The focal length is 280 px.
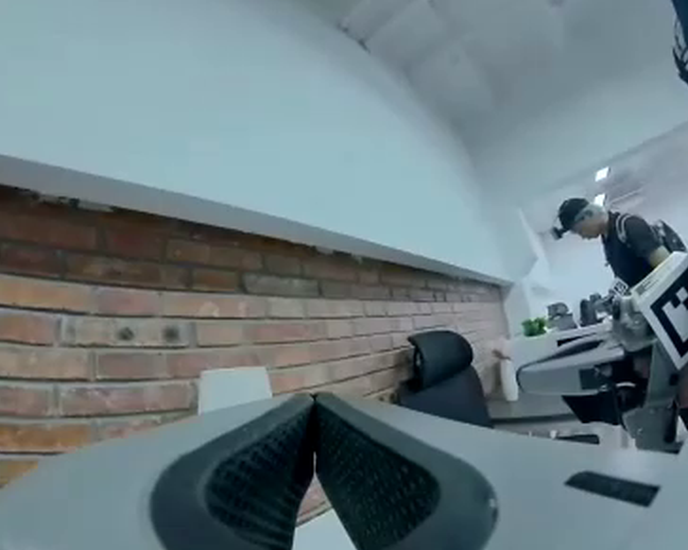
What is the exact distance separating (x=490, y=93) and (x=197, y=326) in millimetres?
2941

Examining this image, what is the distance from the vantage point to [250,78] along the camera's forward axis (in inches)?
23.47

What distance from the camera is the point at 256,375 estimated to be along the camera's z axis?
1.439ft

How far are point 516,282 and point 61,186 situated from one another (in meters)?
2.819

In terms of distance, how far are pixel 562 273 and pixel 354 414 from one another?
501.9 cm

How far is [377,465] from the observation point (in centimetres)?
7.8

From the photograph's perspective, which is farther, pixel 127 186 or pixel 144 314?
pixel 144 314

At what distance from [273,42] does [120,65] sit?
0.532 m

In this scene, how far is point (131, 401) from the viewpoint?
1.291 ft

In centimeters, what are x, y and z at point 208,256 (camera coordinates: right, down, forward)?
(-28.7, -3.9, 56.8)

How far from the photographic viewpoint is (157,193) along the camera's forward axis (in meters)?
0.403

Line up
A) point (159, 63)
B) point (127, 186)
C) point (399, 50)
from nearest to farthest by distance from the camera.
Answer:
point (127, 186)
point (159, 63)
point (399, 50)

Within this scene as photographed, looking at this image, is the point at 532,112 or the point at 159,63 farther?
the point at 532,112

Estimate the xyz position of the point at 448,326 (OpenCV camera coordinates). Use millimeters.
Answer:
(507, 248, 1358)

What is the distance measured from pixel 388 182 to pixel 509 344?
3.356 ft

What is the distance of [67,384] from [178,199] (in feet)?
1.196

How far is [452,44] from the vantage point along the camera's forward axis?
169.6 centimetres

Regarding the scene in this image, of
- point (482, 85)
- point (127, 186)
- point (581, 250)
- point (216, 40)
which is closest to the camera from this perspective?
point (127, 186)

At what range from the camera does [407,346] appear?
104.0 centimetres

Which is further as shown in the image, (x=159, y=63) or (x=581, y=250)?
(x=581, y=250)

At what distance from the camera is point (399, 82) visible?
154.5 cm

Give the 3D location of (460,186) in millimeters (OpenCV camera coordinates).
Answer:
(748, -557, 1732)

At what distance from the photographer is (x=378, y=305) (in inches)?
38.31
